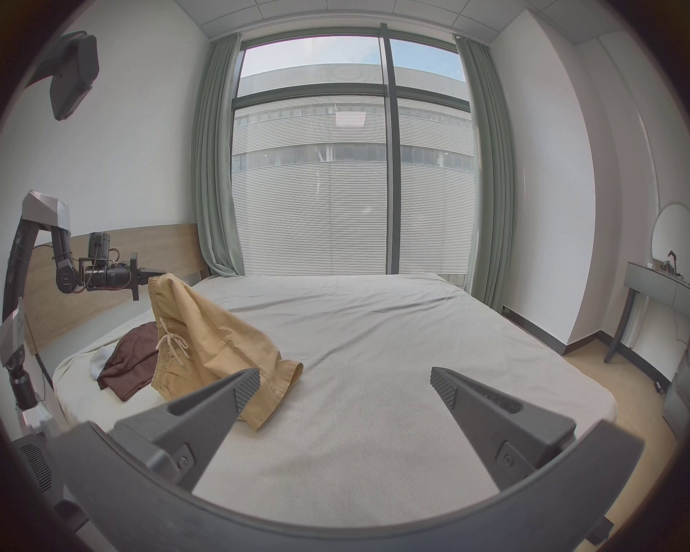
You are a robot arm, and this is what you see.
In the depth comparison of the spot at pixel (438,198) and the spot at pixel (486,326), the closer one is the spot at pixel (486,326).
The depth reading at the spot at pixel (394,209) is 1.39 m.
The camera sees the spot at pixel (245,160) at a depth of 1.36 m.
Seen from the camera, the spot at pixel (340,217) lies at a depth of 1.52 m.
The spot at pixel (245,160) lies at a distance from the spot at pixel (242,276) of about 1.03 m.
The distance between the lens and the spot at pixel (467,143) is 1.24 m.
